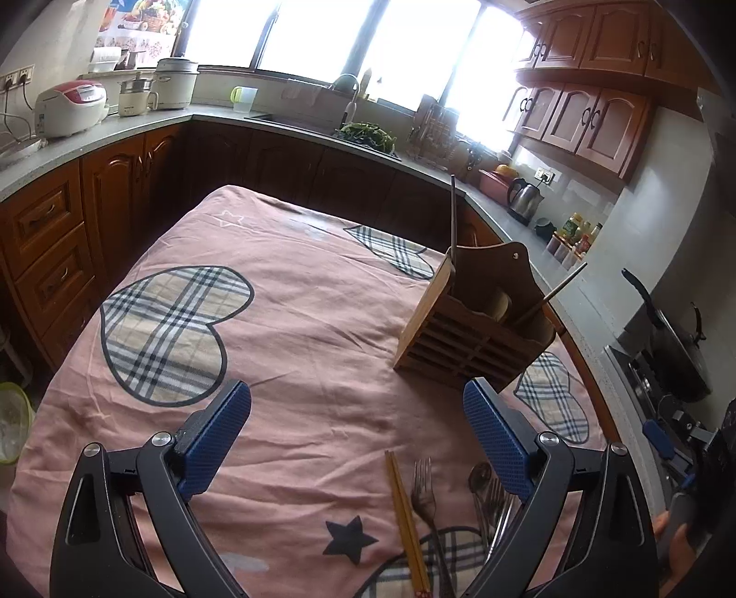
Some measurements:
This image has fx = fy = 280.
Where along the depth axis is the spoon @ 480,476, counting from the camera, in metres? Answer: Around 0.232 m.
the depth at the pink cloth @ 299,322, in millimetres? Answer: That's 329 mm.
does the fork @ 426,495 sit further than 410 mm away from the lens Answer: no
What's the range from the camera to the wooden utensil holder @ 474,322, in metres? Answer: The camera is 0.269 m from the wooden utensil holder @ 474,322.
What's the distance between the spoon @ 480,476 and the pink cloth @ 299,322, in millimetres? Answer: Around 267 mm, point to point.
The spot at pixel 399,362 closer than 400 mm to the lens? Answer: yes
